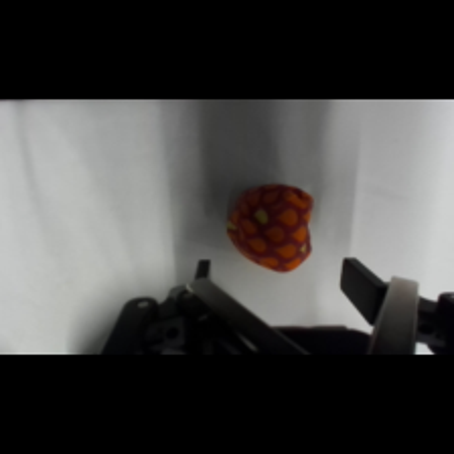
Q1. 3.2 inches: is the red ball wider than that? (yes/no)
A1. No.

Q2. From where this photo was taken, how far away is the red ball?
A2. 6 inches.

